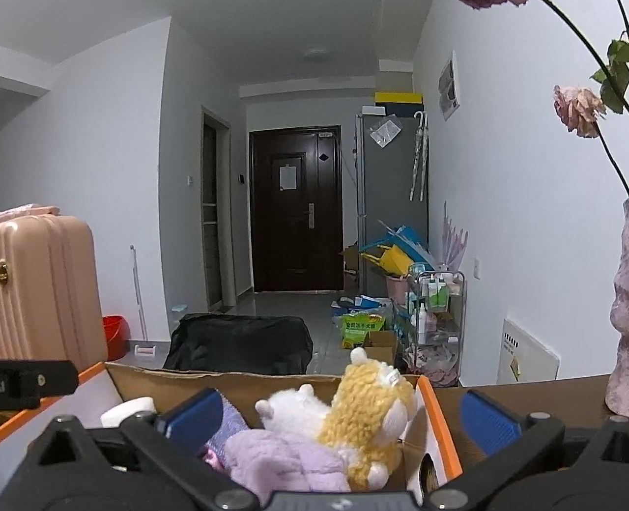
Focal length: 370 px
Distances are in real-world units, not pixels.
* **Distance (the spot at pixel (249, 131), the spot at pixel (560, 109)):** 4.7 m
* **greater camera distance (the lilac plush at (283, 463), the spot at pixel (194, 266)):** the spot at pixel (194, 266)
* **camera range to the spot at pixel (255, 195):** 4.7 m
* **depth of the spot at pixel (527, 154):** 1.0 m
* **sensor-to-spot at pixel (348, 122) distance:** 4.5 m
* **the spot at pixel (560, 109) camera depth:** 0.3 m
